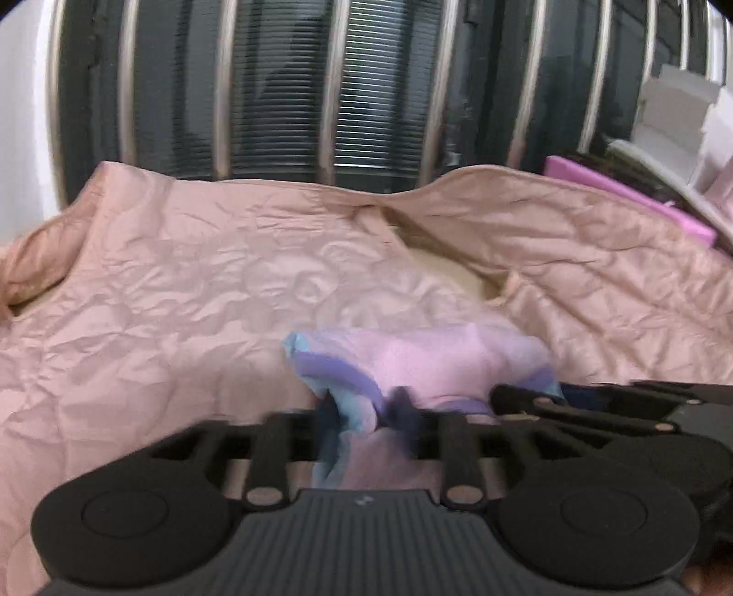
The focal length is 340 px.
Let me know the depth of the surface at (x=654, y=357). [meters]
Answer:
0.228 meters
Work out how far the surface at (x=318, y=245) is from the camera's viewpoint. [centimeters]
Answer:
33.7 centimeters
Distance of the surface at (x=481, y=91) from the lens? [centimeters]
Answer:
44.4 centimeters
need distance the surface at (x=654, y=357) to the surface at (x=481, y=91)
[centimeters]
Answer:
45.7 centimeters
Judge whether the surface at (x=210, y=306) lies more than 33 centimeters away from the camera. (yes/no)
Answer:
No
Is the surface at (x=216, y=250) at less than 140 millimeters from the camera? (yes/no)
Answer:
No
